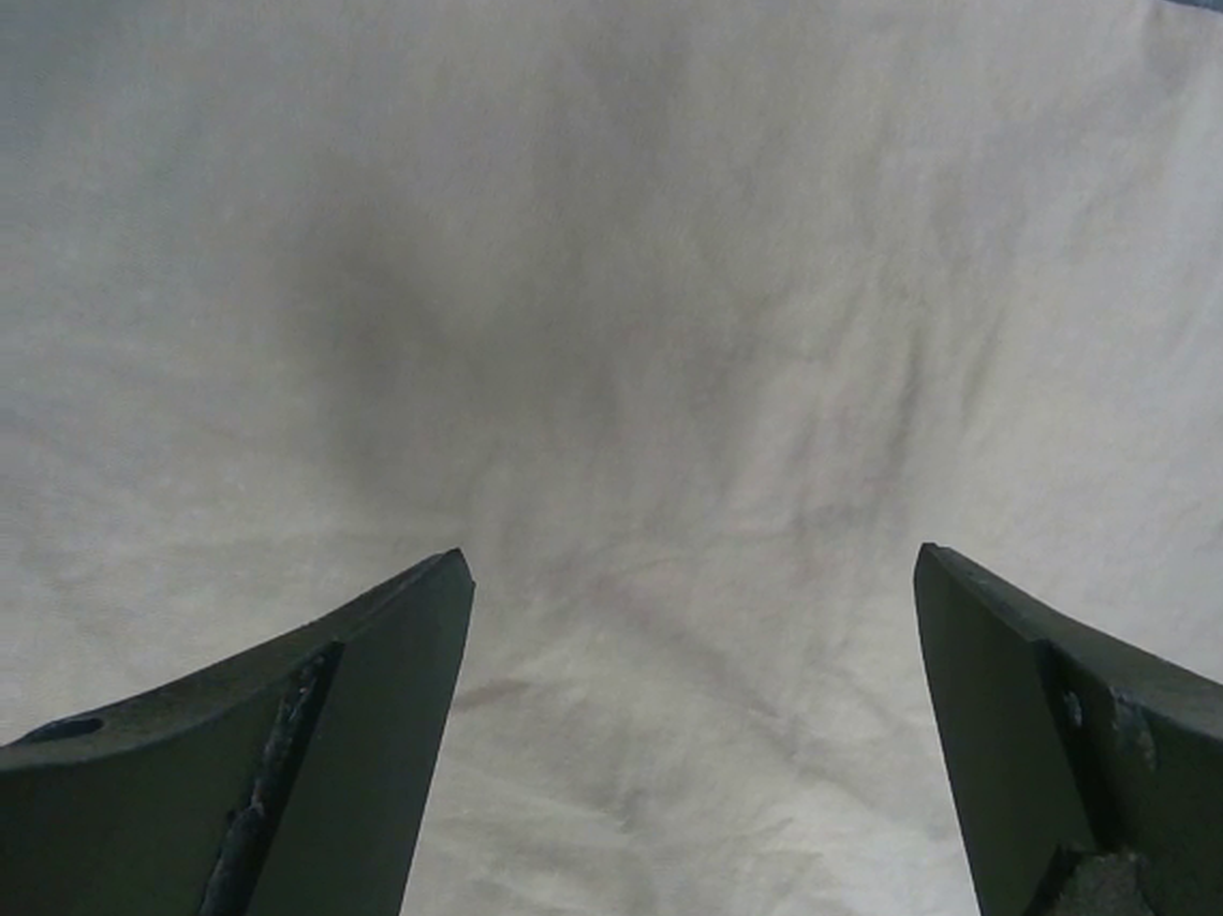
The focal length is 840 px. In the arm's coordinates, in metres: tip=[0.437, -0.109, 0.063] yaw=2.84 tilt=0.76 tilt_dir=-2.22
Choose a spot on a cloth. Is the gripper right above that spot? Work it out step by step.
Cloth: pixel (683, 286)
Going straight down, the gripper lands at: (626, 510)
Offset right in the picture: about 0.013 m
Offset up in the picture: about 0.051 m
Picture right, in the arm's axes = (cos(yaw), sin(yaw)) = (cos(2.84), sin(2.84)) = (-0.955, 0.297)
Picture up, in the arm's axes = (-sin(yaw), cos(yaw)) = (-0.297, -0.955)
Move = offset right * picture right + offset up * picture up = 0.013 * (-0.955, 0.297) + 0.051 * (-0.297, -0.955) = (-0.028, -0.045) m
Target = tip + move = (0.437, -0.109) + (-0.028, -0.045) = (0.409, -0.154) m
Distance to move = sqrt((-0.028)^2 + (-0.045)^2) = 0.053 m
Lined up (within 0.02 m)? 0.053 >= 0.02, so no
